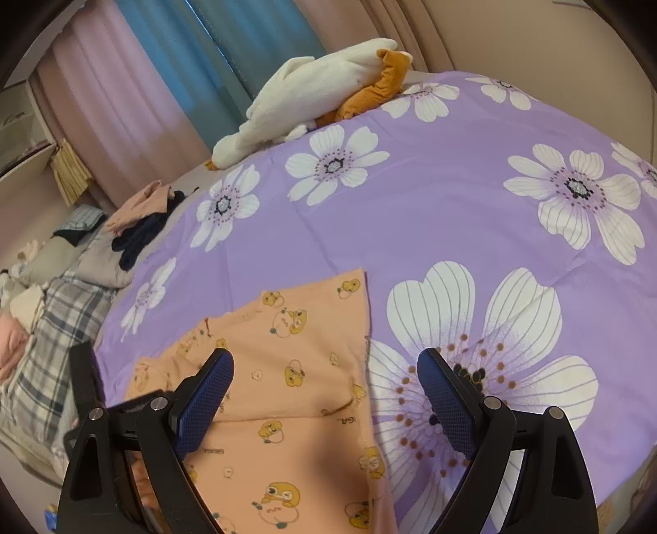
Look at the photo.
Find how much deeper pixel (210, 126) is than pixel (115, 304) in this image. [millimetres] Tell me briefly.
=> About 390 millimetres further away.
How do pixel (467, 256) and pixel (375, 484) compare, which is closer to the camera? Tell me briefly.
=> Pixel (375, 484) is nearer.
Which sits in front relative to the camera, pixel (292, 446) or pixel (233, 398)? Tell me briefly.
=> Going with pixel (292, 446).
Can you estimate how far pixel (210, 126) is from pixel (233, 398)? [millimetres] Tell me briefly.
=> Just about 1398 millimetres.
